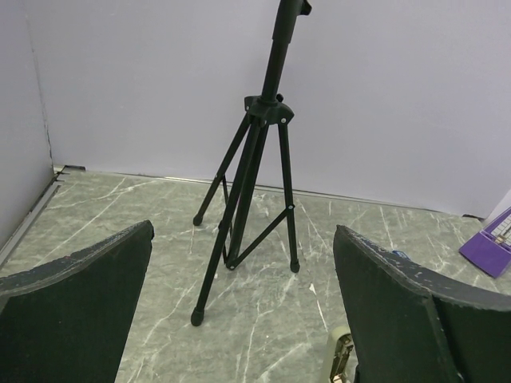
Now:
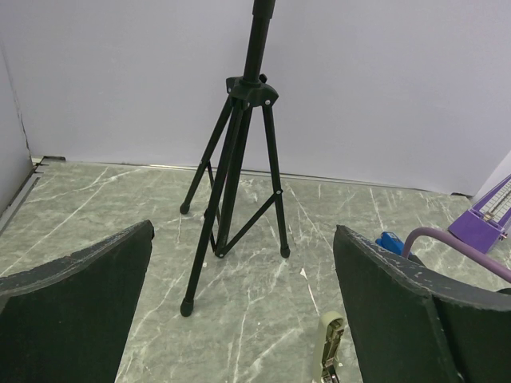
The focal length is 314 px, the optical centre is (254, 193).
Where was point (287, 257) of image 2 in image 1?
[296, 272]
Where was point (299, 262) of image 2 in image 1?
[308, 278]
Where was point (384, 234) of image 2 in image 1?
[394, 252]
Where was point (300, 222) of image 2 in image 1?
[310, 238]
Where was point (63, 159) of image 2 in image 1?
[83, 168]
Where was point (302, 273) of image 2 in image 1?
[311, 288]
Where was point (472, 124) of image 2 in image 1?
[483, 146]
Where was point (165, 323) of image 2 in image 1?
[176, 331]
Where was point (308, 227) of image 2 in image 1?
[318, 243]
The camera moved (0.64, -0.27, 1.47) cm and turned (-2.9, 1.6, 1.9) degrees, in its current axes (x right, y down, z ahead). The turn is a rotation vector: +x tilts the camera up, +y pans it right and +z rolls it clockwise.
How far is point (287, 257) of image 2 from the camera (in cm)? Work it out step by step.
Match in image 1: (296, 272)
Lens distortion: small
Corrected for the turn = (296, 272) rotated by (2.9, -1.6, -1.9) degrees = (289, 254)
Parallax in y = 254 − 257 = -3 px, too small to triangulate
Depth ≈ 58.5 cm
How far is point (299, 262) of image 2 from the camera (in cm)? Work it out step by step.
Match in image 1: (308, 278)
Lens distortion: small
Corrected for the turn = (308, 278) rotated by (2.9, -1.6, -1.9) degrees = (301, 259)
Parallax in y = 259 − 262 = -3 px, too small to triangulate
Depth ≈ 58.3 cm
